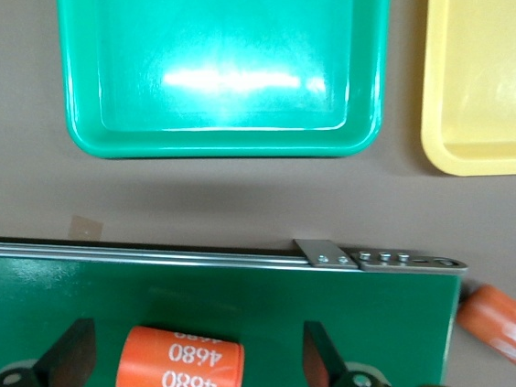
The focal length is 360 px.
1. Would you say the yellow tray @ (x=470, y=66) is less than 0.23 meters from the gripper's fingertips?
no
2. I need to point straight at the green tray @ (x=181, y=67). How much left/right, how much up/down?
left 0.02 meters, up 0.16 meters
3. What is the forward (approach-axis) distance from the jaw tips to the green tray @ (x=181, y=67)?
0.15 meters
